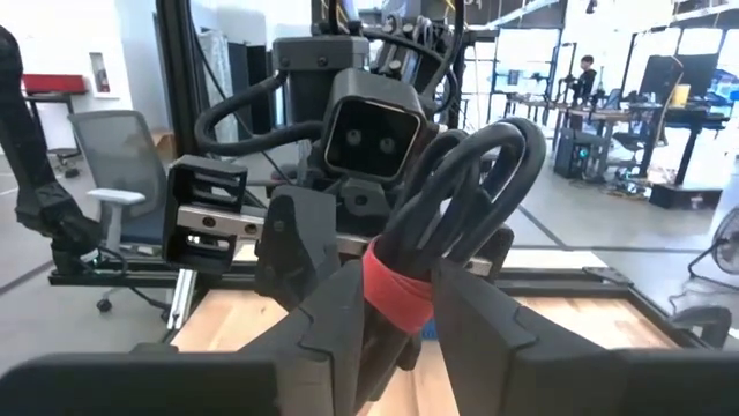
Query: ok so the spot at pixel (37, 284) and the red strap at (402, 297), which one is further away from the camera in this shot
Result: That's the spot at pixel (37, 284).
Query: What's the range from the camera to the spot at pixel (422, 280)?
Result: 0.4 ft.
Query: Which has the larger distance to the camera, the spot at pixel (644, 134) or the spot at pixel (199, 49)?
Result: Farther: the spot at pixel (644, 134)
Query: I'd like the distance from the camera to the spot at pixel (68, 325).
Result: Maybe 6.1 ft.
